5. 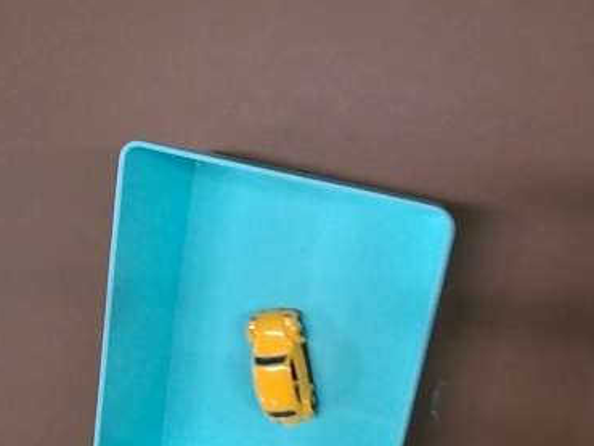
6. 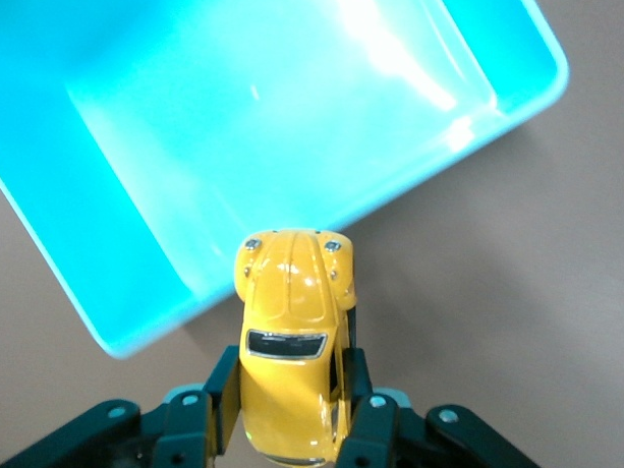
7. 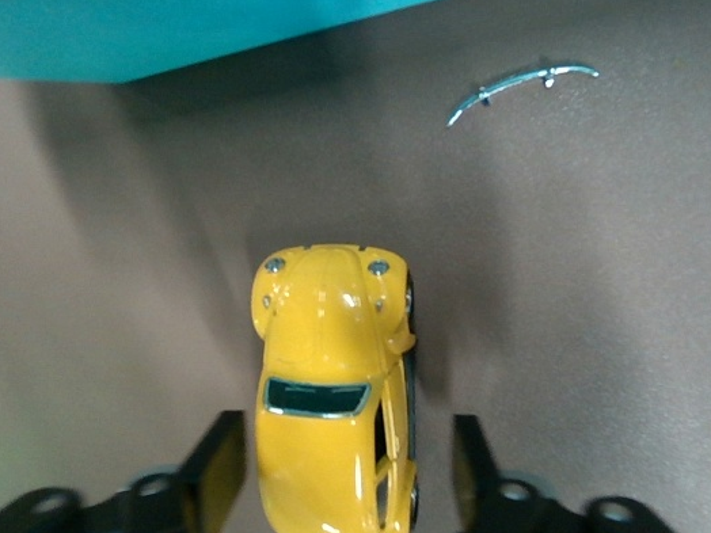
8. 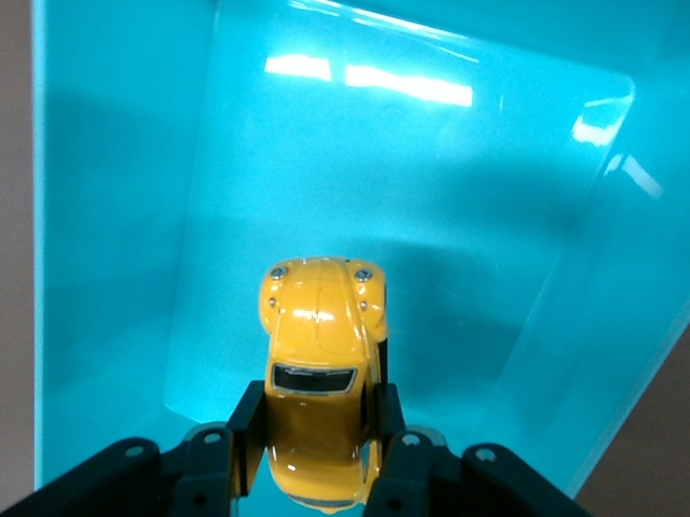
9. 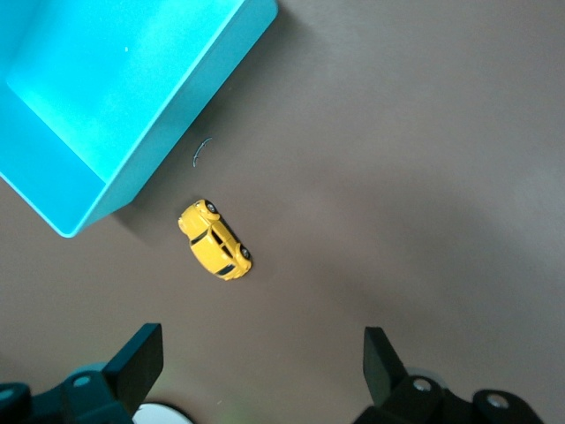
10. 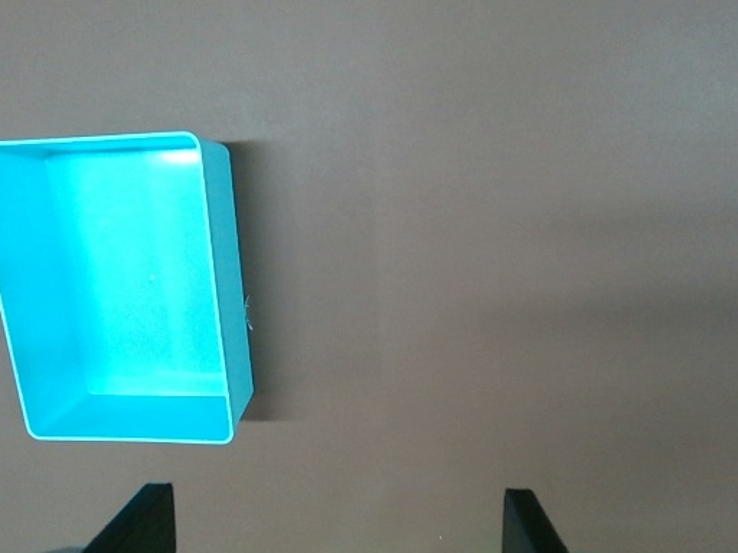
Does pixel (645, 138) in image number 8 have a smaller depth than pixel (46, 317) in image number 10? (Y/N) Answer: Y.
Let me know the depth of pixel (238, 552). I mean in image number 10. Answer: 734 millimeters.
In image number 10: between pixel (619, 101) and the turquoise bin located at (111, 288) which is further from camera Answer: The turquoise bin located at (111, 288).
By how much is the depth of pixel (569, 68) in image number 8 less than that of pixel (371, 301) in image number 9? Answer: 208 millimeters.
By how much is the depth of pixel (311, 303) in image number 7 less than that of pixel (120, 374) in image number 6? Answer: 258 millimeters.
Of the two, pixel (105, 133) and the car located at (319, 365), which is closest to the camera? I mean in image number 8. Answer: The car located at (319, 365).
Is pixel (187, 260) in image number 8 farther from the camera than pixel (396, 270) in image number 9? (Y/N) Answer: N.
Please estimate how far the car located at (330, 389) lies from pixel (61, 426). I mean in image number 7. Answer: 128 millimeters.
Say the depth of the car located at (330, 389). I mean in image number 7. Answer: 149 millimeters.
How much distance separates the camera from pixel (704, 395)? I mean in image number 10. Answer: 620 millimeters.
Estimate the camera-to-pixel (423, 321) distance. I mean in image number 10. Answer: 639 millimeters.
